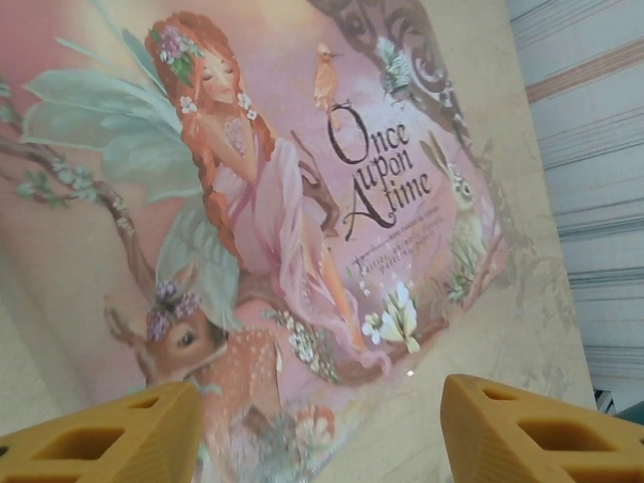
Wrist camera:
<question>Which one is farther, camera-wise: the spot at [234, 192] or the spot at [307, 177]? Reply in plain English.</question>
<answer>Probably the spot at [307, 177].</answer>
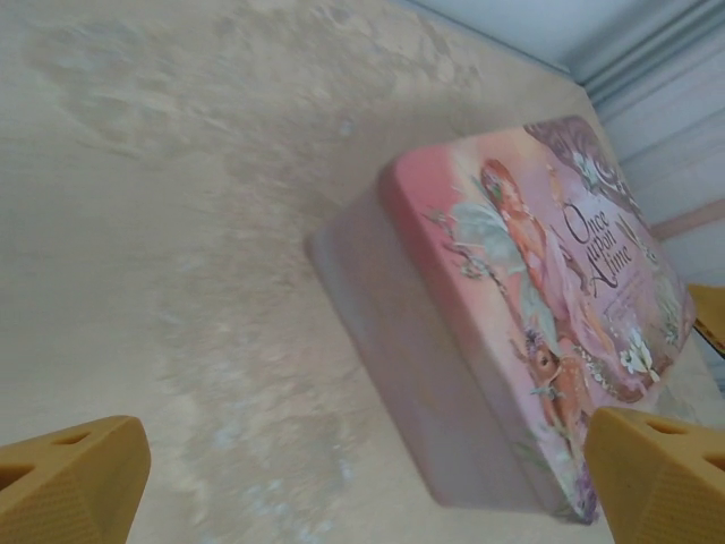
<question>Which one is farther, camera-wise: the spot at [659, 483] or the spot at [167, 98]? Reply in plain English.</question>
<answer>Probably the spot at [167, 98].</answer>
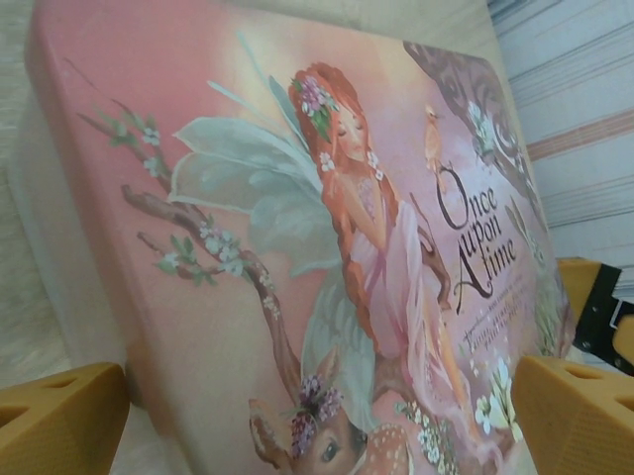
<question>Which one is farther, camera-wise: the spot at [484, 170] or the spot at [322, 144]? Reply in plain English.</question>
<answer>Probably the spot at [484, 170].</answer>
